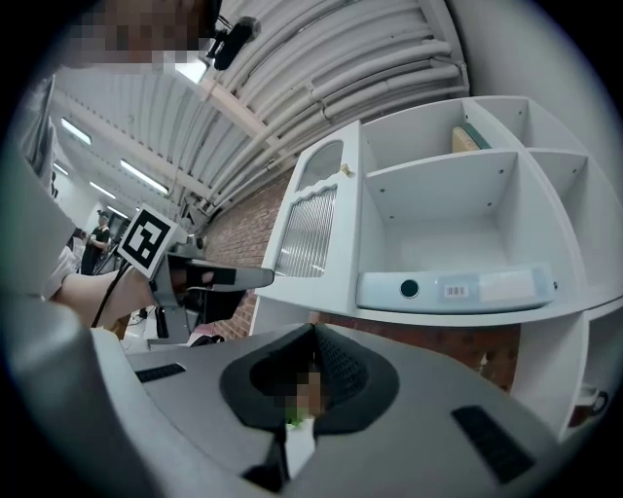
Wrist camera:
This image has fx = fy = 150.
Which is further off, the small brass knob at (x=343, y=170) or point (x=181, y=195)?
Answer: point (x=181, y=195)
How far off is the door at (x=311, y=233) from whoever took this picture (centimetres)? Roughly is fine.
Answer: 38
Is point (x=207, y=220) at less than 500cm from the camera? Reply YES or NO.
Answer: YES
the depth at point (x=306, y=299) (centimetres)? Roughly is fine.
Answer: 29
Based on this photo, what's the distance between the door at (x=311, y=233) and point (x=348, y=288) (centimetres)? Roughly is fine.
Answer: 18
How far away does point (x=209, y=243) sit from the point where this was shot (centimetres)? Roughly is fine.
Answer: 255
